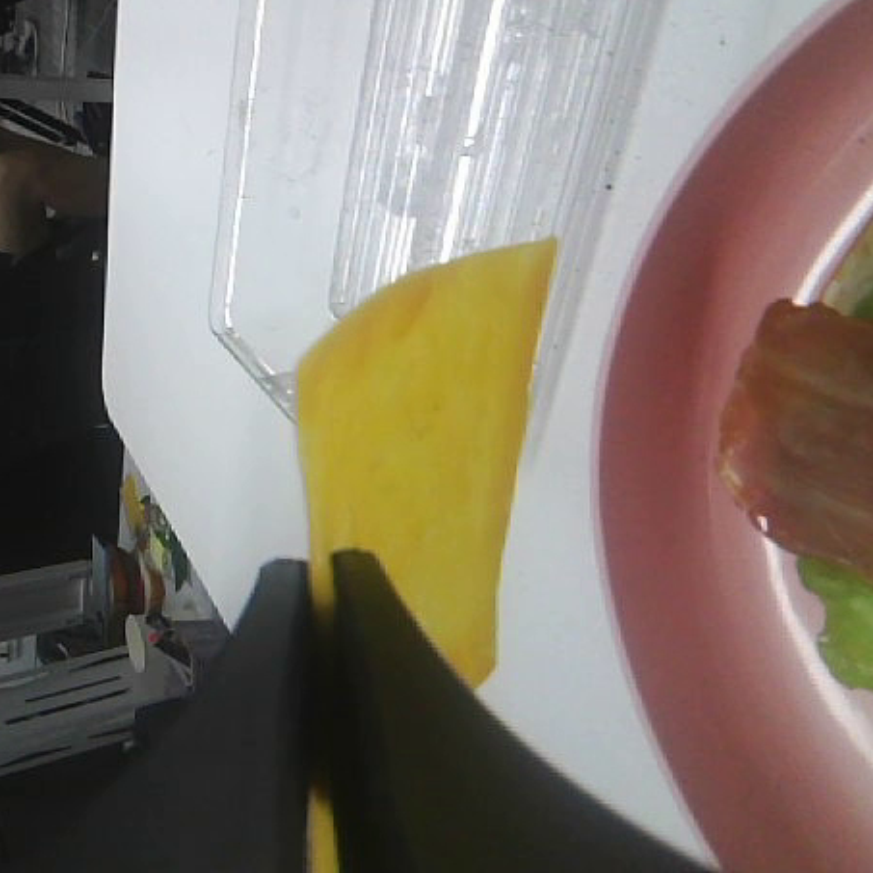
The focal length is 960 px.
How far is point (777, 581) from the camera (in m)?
0.205
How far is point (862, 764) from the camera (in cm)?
19.1
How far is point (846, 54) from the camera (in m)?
0.171
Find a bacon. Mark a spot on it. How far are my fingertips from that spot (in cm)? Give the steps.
Where the fingertips would meet: at (303, 624), depth ≈ 12.0 cm
Bacon: at (818, 434), depth ≈ 16.9 cm
Ahead = object depth − fingertip depth = 16.9 − 12.0 = 4.9 cm
Right of the fingertips ≈ 9.0 cm
Down from the fingertips ≈ -2.1 cm
Total distance = √(ahead² + right² + down²) = √(4.9² + 9.0² + (-2.1)²) = 10.5 cm
